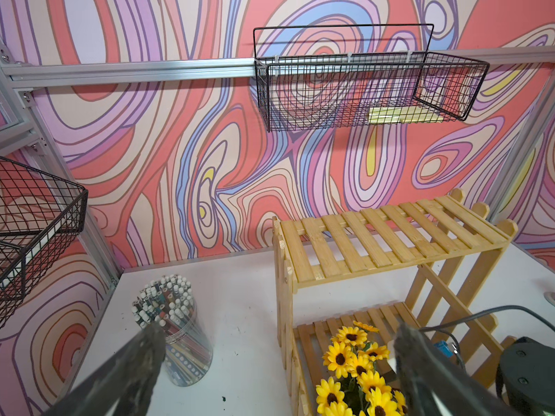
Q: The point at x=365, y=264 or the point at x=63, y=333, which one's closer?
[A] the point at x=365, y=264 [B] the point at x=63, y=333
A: A
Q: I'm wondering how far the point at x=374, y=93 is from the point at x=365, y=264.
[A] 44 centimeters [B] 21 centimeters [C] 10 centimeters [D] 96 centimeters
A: A
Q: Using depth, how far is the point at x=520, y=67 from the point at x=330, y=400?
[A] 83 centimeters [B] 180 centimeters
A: A
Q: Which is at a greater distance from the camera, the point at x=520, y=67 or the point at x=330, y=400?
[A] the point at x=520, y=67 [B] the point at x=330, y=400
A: A
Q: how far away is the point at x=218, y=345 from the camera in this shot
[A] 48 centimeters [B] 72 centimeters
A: A
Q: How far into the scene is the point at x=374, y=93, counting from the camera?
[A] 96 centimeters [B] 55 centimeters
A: B
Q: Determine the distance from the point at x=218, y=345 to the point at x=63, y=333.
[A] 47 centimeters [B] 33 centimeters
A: B
